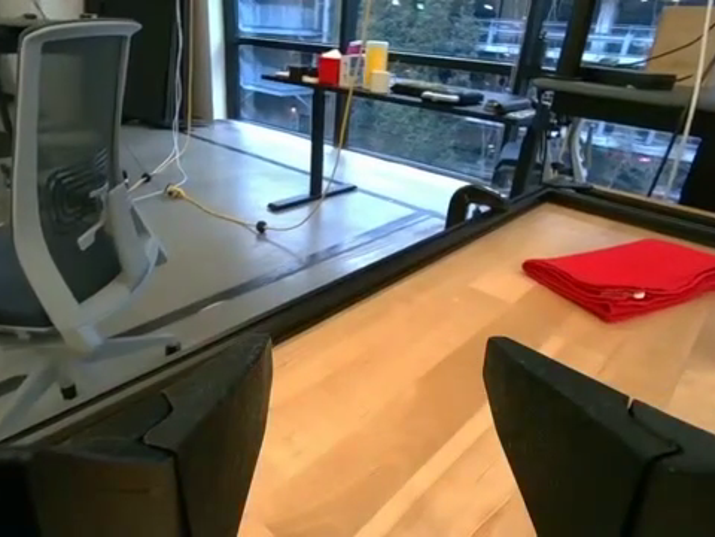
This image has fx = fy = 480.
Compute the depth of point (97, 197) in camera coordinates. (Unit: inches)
45.4in.
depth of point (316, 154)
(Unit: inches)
123.9in from the camera.
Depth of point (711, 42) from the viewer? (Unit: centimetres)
I'd estimate 89.6cm.
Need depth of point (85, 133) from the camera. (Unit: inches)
43.2in.
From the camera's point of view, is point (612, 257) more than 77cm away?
No
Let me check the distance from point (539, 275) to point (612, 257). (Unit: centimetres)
11.3cm
